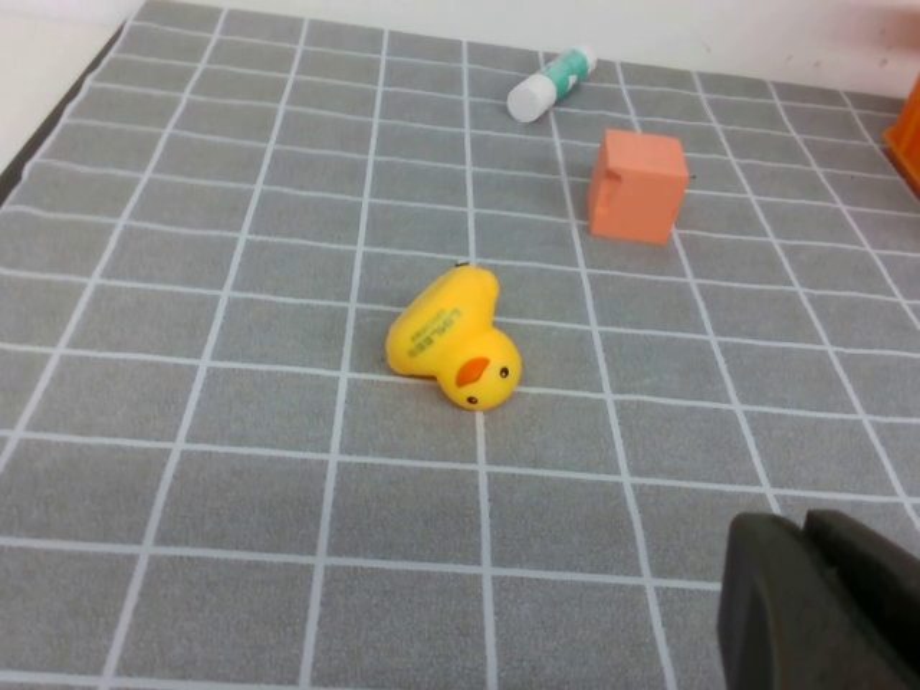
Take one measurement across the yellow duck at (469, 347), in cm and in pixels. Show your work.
True size ≈ 4.7 cm
Edge pixels: (418, 297), (512, 390)
Apparent size = sqrt((512 - 418)^2 + (390 - 297)^2) = 132 px
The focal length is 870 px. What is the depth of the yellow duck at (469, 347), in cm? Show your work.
Depth = focal length * true size / apparent size = 870 * 4.7 / 132 = 31.0 cm
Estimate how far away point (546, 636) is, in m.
0.251
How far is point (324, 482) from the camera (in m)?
0.279
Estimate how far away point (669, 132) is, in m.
0.506
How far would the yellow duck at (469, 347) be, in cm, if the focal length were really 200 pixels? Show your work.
Depth = focal length * true size / apparent size = 200 * 4.7 / 132 = 7.1 cm
